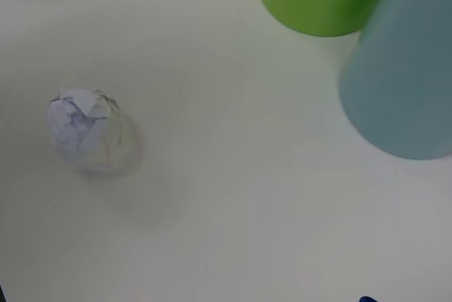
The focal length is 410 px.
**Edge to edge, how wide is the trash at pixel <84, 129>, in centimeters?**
8.5 centimeters

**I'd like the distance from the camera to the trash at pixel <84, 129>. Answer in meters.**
0.341 meters

